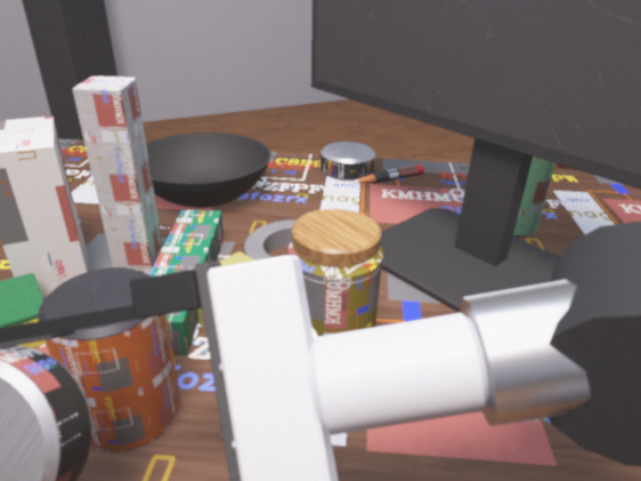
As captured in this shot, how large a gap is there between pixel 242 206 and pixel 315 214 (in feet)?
1.021

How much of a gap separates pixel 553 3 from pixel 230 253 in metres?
0.400

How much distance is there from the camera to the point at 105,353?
0.305m

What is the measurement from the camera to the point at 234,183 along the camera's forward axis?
62.4 cm

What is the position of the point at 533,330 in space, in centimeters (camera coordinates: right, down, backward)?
(8.6, 3.6, -19.9)

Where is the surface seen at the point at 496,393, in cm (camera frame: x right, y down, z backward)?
(7.0, 6.1, -19.7)

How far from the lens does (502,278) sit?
1.740ft

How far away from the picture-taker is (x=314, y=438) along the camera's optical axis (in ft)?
0.705

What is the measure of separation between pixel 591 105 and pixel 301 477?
1.226ft

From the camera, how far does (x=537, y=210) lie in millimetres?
608

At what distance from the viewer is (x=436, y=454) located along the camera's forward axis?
35.5cm

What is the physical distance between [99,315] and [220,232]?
1.167ft

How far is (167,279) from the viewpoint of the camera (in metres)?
0.223

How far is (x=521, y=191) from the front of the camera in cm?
51.7
